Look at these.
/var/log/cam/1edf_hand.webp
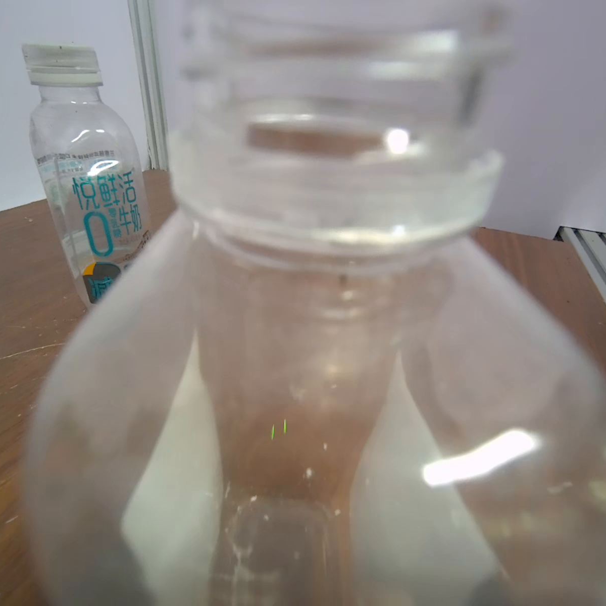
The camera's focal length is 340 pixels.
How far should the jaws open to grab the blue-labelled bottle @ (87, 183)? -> I'd estimate 6.4 centimetres.
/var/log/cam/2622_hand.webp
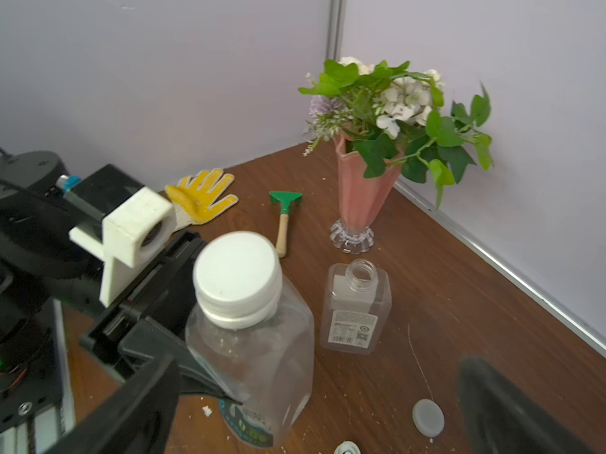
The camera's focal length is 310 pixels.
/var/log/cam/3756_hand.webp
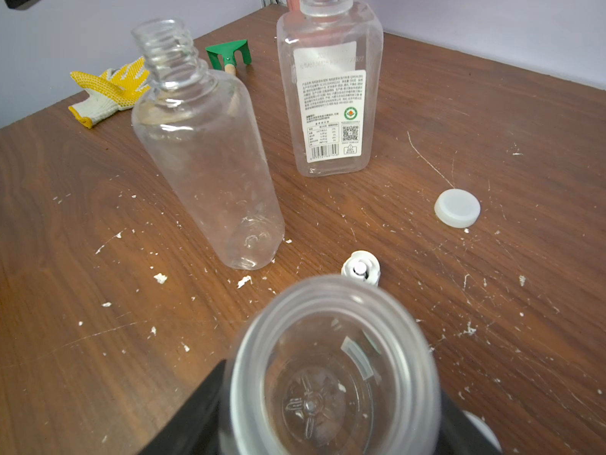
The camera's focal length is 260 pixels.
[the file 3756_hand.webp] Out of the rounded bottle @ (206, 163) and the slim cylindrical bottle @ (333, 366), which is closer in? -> That's the slim cylindrical bottle.
